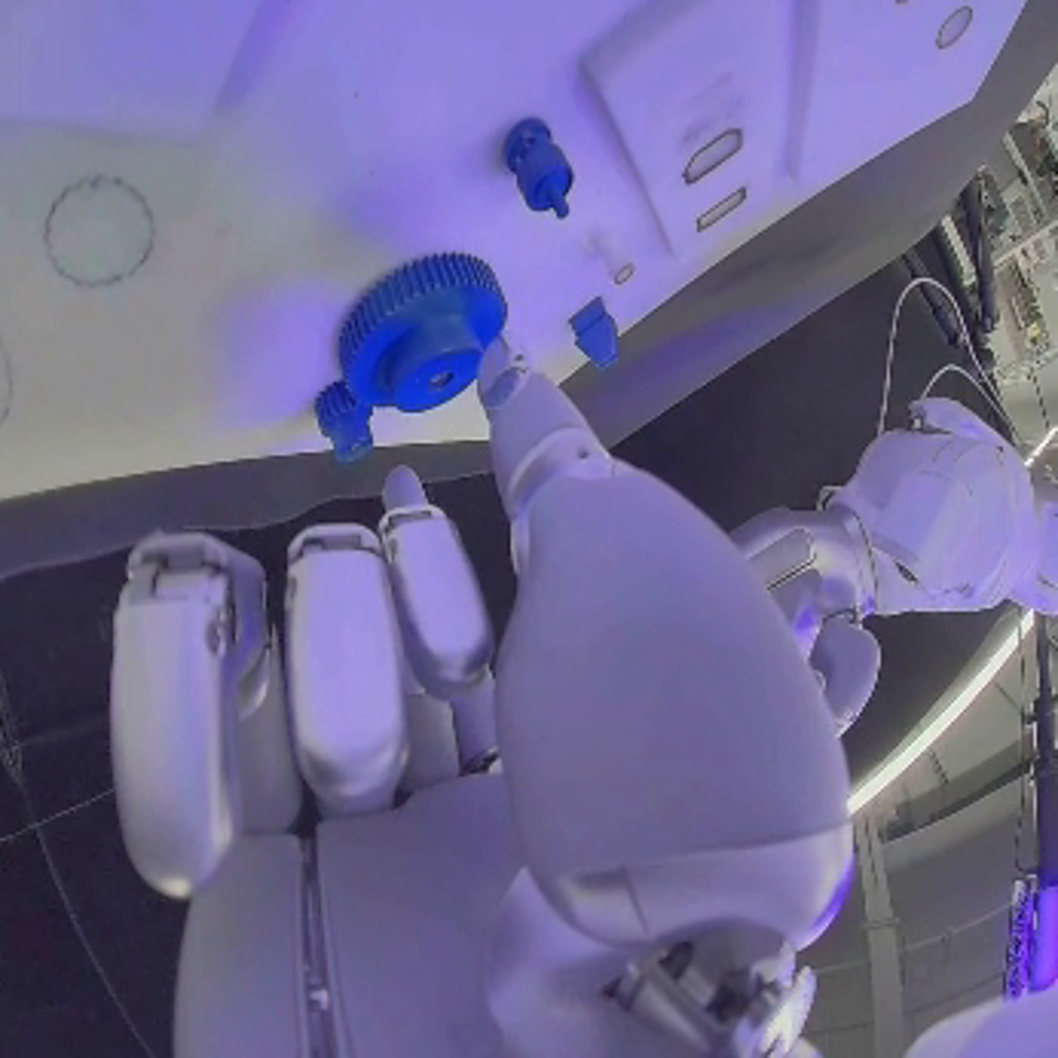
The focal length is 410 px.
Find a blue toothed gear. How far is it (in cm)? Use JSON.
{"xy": [420, 334], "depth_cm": 12.2}
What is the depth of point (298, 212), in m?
0.08
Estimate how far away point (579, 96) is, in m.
0.09
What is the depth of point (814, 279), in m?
0.34
